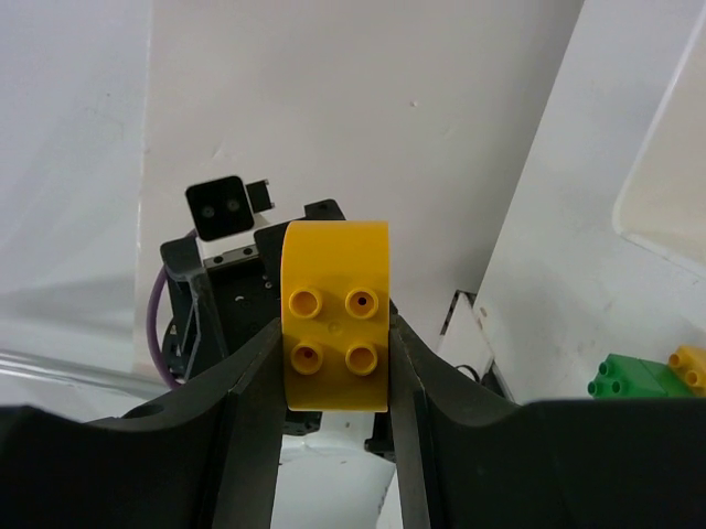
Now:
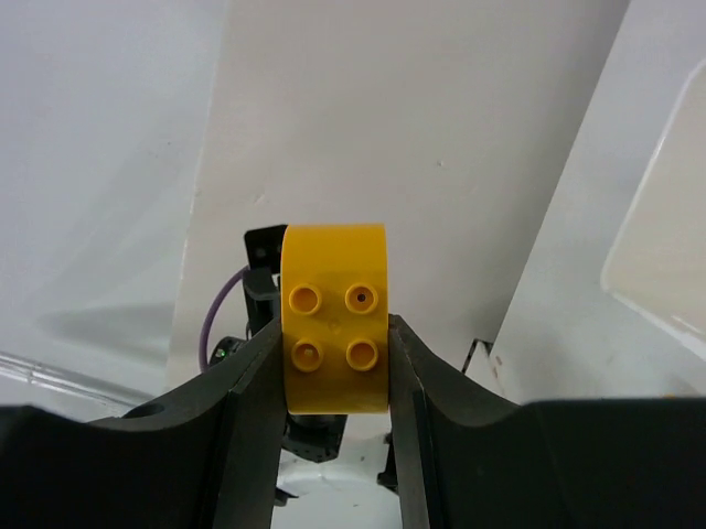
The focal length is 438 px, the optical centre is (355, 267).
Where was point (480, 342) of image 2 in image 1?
[462, 293]
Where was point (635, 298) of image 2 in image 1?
[658, 234]
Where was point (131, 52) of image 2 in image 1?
out of view
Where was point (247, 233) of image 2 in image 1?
[190, 188]
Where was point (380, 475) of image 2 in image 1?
[367, 441]
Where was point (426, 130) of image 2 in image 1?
[396, 66]
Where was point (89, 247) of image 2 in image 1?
[31, 218]
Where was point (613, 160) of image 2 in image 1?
[605, 86]
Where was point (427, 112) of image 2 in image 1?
[396, 46]
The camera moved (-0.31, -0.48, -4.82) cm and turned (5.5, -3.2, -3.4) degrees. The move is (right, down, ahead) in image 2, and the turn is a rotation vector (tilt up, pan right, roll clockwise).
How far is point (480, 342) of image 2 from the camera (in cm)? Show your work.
Same point in image 1: (462, 293)
Lens distortion: small
With the camera's turn undone = (462, 293) rotated by (-5.5, 3.2, 3.4) degrees = (487, 344)
Parallax in x = 487 − 480 = 7 px, too small to triangulate
Depth ≈ 76.6 cm
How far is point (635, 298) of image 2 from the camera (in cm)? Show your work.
Same point in image 1: (658, 234)
Lens distortion: small
With the camera's turn undone = (658, 234) rotated by (-5.5, 3.2, 3.4) degrees = (696, 295)
Parallax in x = 696 − 635 = 61 px
Pixels from centre = 696 − 355 = 341 px
Depth = (focal length × move right − pixels from centre × move ahead) ÷ parallax = (438 × (-0.31) − 341 × (-4.82)) ÷ 61 = (-135.78 − (-1643.62)) ÷ 61 = 1507.84 ÷ 61 = 24.7 cm
